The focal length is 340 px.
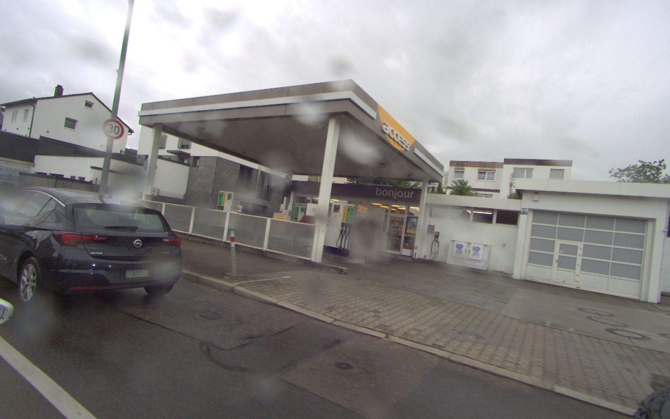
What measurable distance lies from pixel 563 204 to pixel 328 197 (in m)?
11.4

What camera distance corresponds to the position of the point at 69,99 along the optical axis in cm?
3665

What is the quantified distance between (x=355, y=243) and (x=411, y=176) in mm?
6766

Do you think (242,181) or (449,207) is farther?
(242,181)

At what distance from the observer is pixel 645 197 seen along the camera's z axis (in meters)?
13.8

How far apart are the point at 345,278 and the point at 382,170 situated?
1025 centimetres

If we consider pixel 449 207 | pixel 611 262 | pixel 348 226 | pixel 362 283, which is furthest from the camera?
pixel 449 207

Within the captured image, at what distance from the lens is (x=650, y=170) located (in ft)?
153

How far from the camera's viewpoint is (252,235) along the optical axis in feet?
36.9

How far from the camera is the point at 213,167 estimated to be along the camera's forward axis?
81.1ft

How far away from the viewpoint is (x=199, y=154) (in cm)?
2564

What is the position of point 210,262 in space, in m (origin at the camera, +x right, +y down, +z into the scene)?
(-3.17, 1.06, 8.66)

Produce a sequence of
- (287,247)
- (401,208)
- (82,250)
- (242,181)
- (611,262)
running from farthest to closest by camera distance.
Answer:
1. (242,181)
2. (401,208)
3. (611,262)
4. (287,247)
5. (82,250)

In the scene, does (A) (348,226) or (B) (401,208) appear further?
(B) (401,208)

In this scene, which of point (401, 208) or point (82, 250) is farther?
point (401, 208)

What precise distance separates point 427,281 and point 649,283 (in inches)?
388

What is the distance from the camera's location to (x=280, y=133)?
46.0 feet

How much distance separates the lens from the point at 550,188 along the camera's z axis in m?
15.1

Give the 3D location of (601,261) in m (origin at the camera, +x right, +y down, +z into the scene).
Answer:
(11.20, 1.73, 14.59)

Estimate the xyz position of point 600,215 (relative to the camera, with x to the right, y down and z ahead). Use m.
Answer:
(11.16, -0.15, 14.57)

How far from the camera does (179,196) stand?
25.7 metres

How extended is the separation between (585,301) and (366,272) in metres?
7.33

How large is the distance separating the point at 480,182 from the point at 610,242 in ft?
86.4
